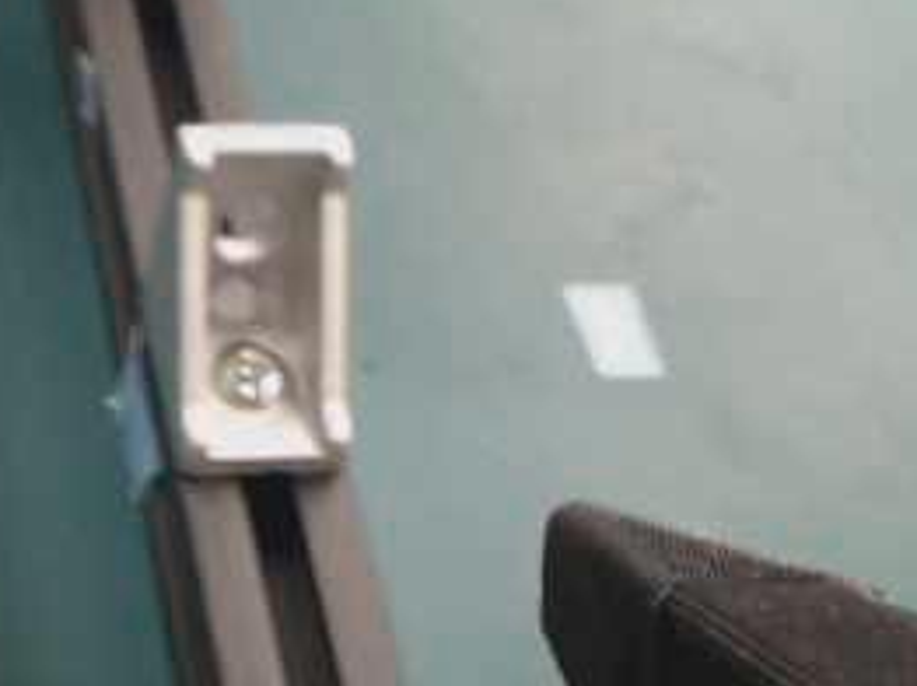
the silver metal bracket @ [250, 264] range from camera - 254 millimetres
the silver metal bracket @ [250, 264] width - 22 millimetres
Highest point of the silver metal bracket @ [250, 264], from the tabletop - 63 millimetres
